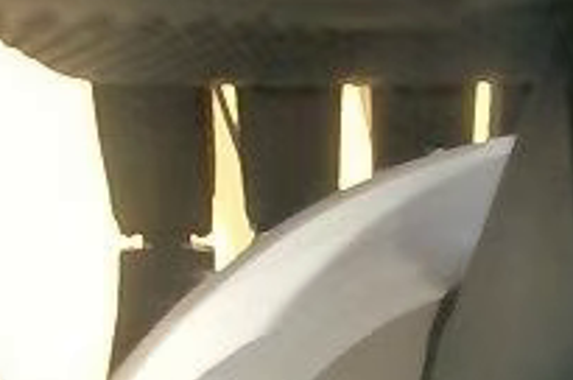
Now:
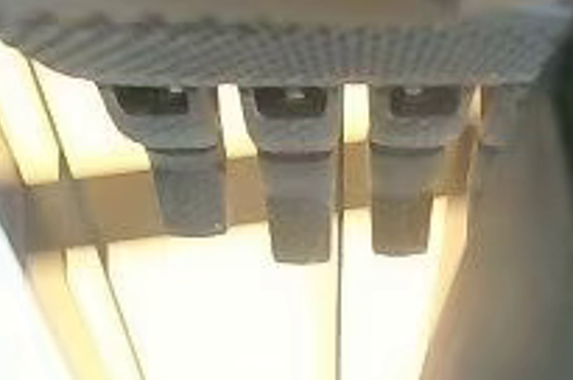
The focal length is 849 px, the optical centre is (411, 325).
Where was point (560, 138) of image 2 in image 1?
on the gripper
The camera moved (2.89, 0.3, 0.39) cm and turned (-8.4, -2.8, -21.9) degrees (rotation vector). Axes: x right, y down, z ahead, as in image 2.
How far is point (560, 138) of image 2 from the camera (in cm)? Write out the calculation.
Same point in image 1: it moves with the camera, so can't triangulate
Depth ≈ 6.3 cm
